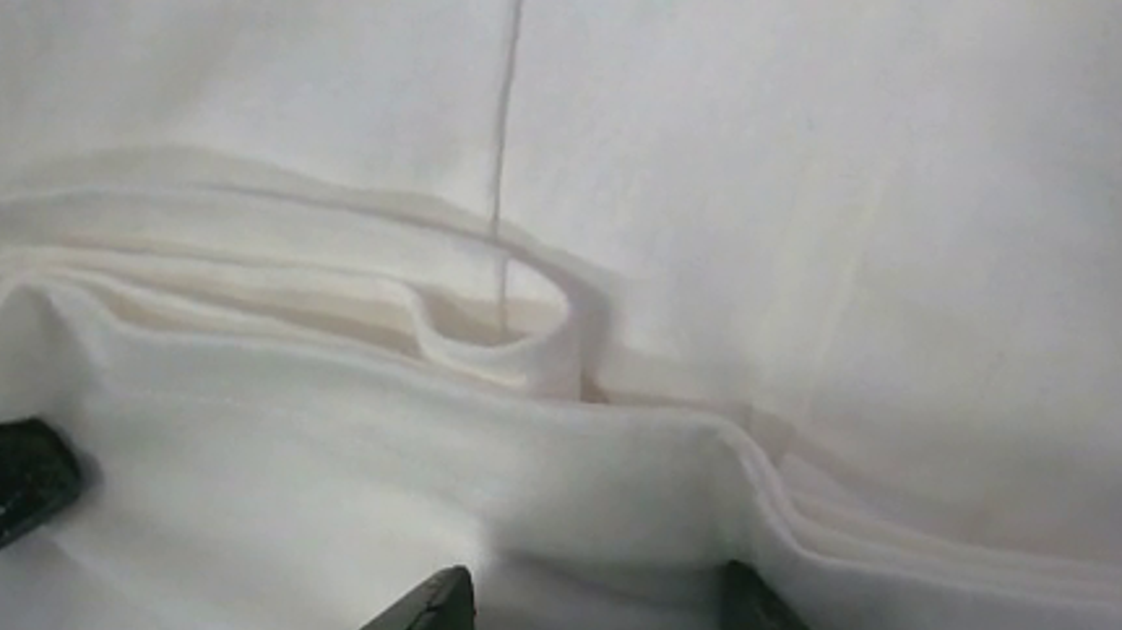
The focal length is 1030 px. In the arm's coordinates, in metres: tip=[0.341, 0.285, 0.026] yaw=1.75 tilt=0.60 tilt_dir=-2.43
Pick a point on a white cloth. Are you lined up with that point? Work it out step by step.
White cloth: pixel (896, 230)
Going straight down, the gripper lands at: (596, 594)
Offset right in the picture ≈ 0.038 m
Offset up in the picture ≈ 0.053 m
Picture right, in the arm's axes = (cos(yaw), sin(yaw)) = (cos(1.75), sin(1.75)) = (-0.178, 0.984)
Picture up, in the arm's axes = (-sin(yaw), cos(yaw)) = (-0.984, -0.178)
Move = offset right × picture right + offset up × picture up = 0.038 × (-0.178, 0.984) + 0.053 × (-0.984, -0.178) = (-0.059, 0.028) m
Goal = tip + move = (0.341, 0.285) + (-0.059, 0.028) = (0.282, 0.313) m
Distance to move = √((-0.059)² + 0.028²) = 0.065 m
Lined up (within 0.02 m)? 0.065 ≥ 0.02, so no
